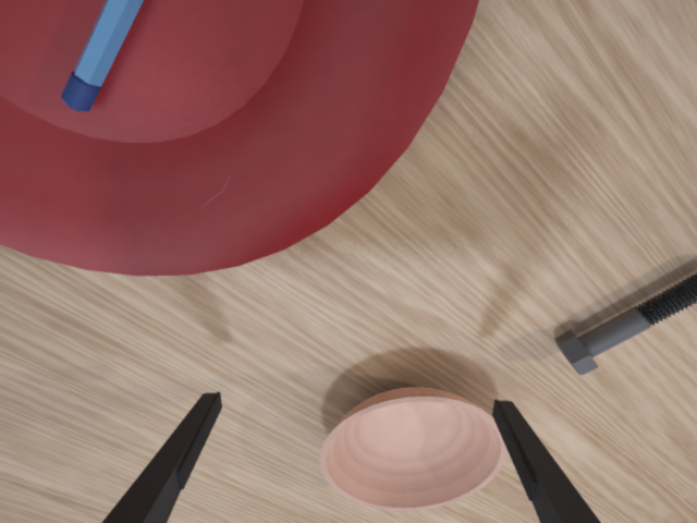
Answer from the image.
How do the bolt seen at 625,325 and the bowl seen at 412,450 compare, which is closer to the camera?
bolt

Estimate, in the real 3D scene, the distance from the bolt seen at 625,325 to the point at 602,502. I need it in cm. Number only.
15.8

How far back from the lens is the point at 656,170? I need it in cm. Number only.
13.9

